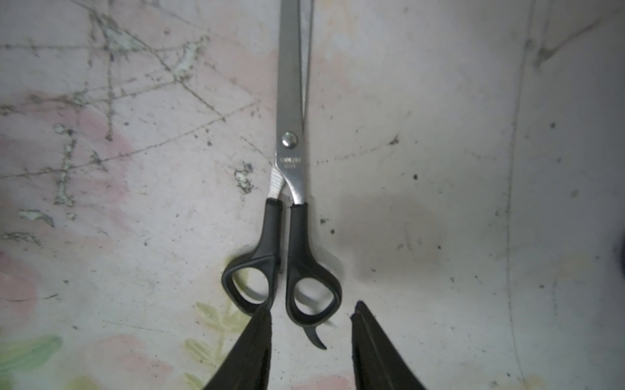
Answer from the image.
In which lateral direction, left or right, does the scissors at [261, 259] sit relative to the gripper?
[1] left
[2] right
[1] left
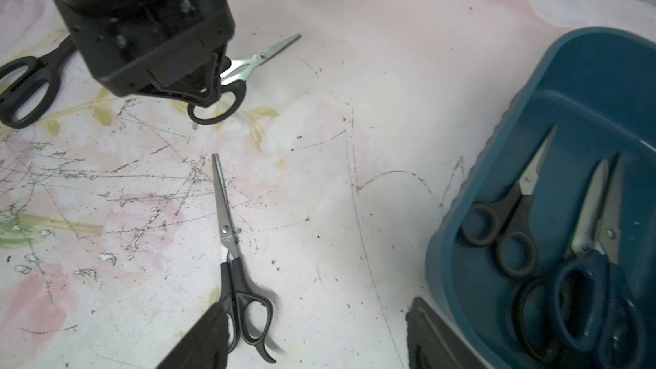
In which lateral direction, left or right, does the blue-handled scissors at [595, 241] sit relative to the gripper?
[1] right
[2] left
[1] right
